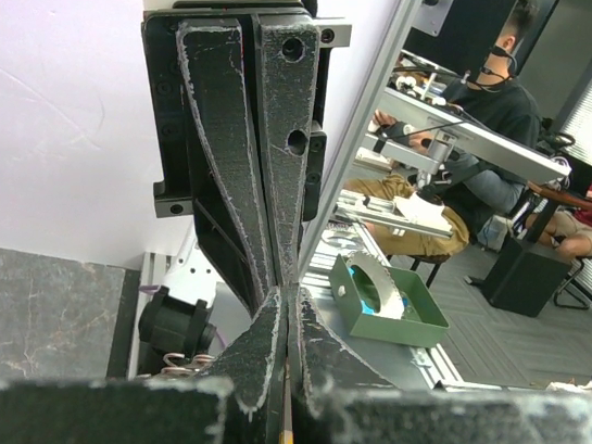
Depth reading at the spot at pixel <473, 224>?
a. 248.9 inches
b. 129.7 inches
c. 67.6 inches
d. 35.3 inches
c.
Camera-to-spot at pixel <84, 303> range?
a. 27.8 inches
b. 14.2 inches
a.
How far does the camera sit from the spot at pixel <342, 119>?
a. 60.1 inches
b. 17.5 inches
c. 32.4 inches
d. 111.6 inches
c.
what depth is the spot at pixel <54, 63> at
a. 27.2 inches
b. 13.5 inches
a.
